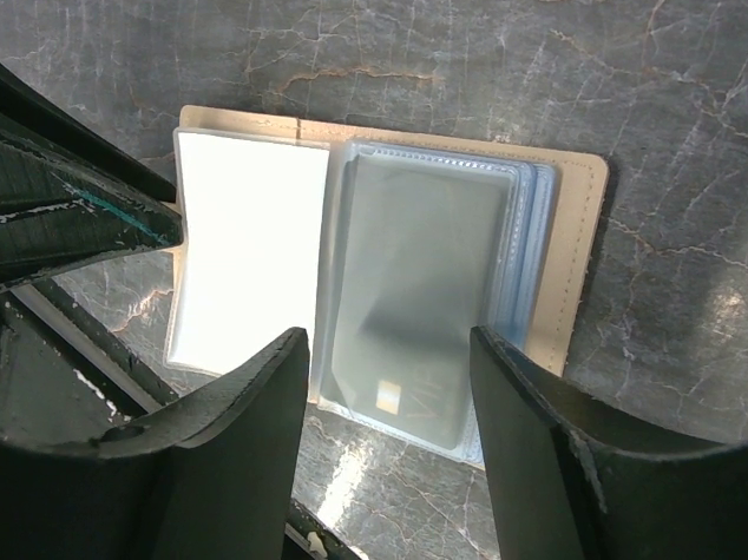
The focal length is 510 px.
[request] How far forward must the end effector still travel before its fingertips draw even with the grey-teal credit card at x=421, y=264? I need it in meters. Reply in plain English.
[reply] Moving straight along its axis, the tool tip reaches the level of the grey-teal credit card at x=421, y=264 after 0.021 m.
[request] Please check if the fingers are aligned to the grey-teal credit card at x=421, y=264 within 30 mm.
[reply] yep
